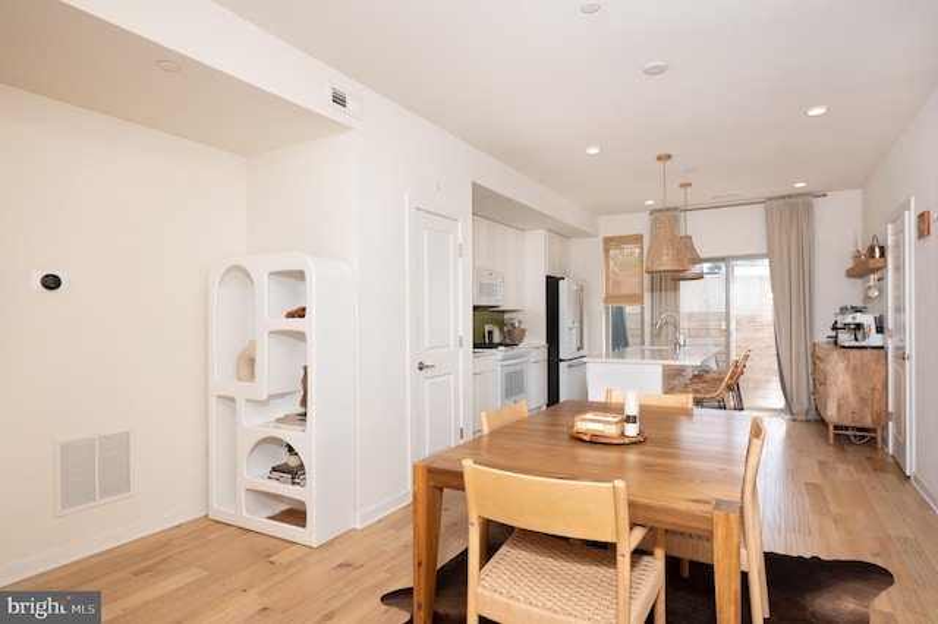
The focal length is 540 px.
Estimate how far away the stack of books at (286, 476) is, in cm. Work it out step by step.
Opposite edges: (268, 472), (306, 477)
True size ~ 22.0 cm
Size in the image = sqrt((306 - 268)**2 + (477 - 472)**2) = 38 px
Distance from the camera = focal length * true size / size in the image = 540 * 22.0 / 38 = 312.6 cm
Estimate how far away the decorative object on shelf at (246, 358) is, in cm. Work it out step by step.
Opposite edges: (250, 340), (248, 382)
True size ~ 25.1 cm
Size in the image = sqrt((250 - 248)**2 + (382 - 340)**2) = 42 px
Distance from the camera = focal length * true size / size in the image = 540 * 25.1 / 42 = 322.7 cm
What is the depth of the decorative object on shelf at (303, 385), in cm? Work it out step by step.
Opposite edges: (306, 365), (303, 410)
True size ~ 27.2 cm
Size in the image = sqrt((306 - 303)**2 + (410 - 365)**2) = 45 px
Distance from the camera = focal length * true size / size in the image = 540 * 27.2 / 45 = 326.4 cm
